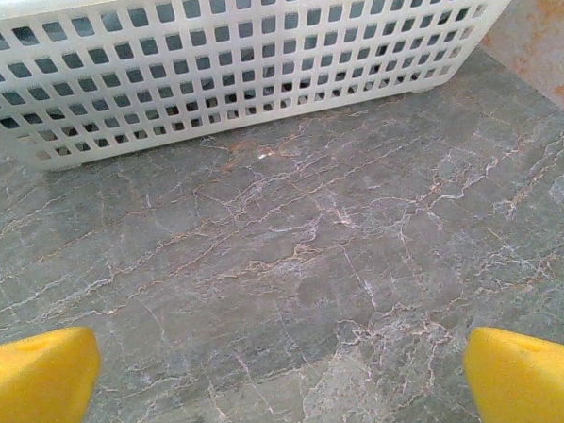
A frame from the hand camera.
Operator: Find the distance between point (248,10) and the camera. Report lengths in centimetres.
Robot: The camera is 14.6 cm from point (248,10).
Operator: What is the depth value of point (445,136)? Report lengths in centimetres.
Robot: About 22.2 cm.
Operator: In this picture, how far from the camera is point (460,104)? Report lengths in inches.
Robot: Its depth is about 9.5 in.
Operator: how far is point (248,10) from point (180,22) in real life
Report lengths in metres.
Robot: Looks like 0.027 m.
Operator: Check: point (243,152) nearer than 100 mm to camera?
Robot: no
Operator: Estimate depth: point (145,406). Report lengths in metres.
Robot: Its depth is about 0.139 m.
